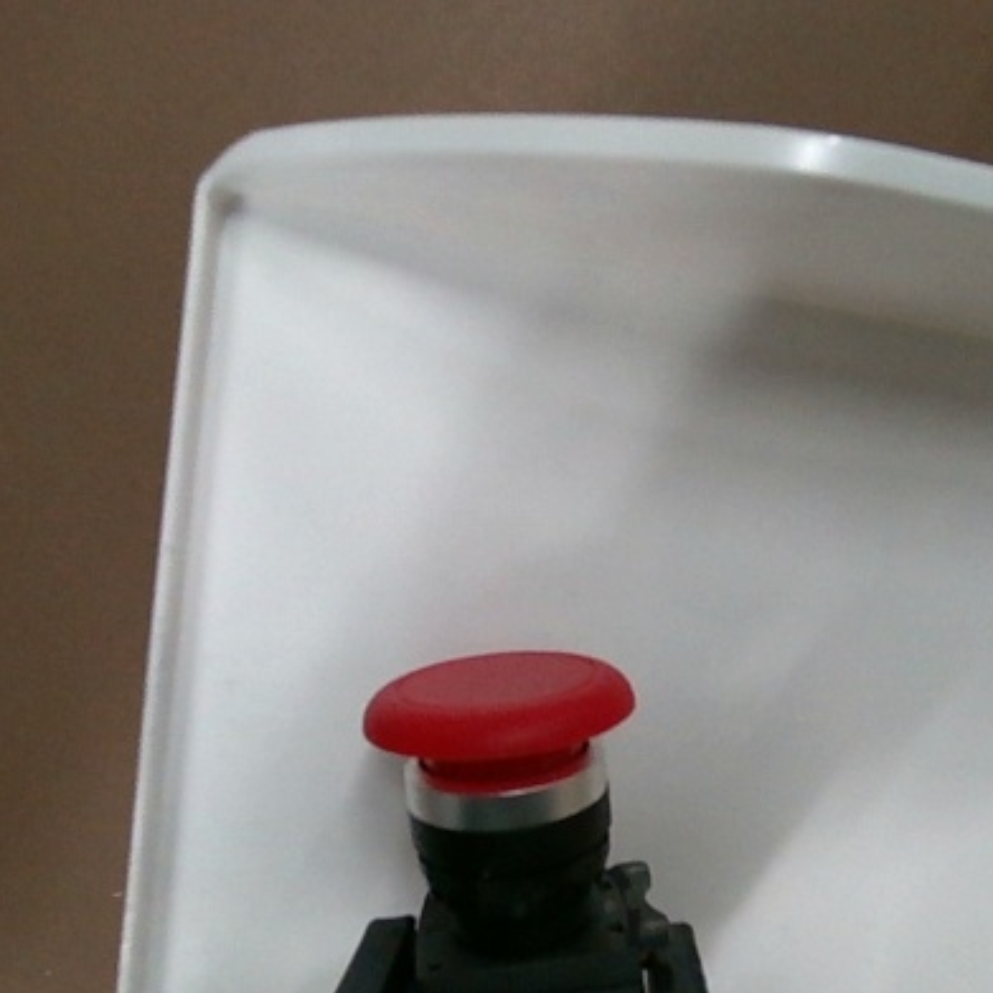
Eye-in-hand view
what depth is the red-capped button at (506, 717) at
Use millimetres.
130 millimetres
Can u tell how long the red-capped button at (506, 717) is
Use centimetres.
3.7 centimetres
